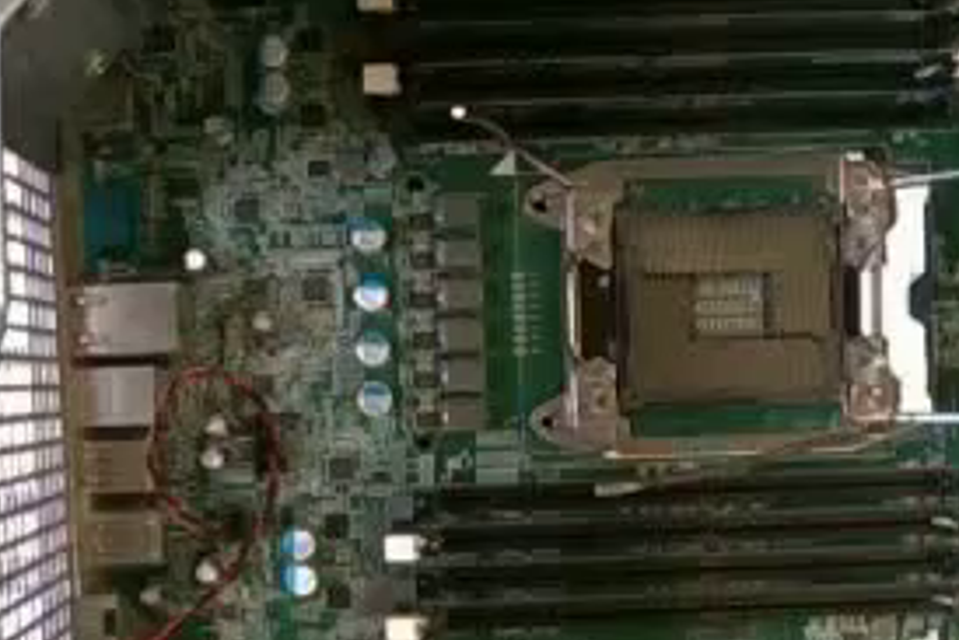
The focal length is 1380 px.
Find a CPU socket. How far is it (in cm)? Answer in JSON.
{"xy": [722, 274], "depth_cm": 35.5}
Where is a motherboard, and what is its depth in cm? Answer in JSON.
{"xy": [621, 368], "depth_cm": 35.6}
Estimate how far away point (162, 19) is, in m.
0.355
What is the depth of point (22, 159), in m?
0.288
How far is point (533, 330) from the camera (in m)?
0.357
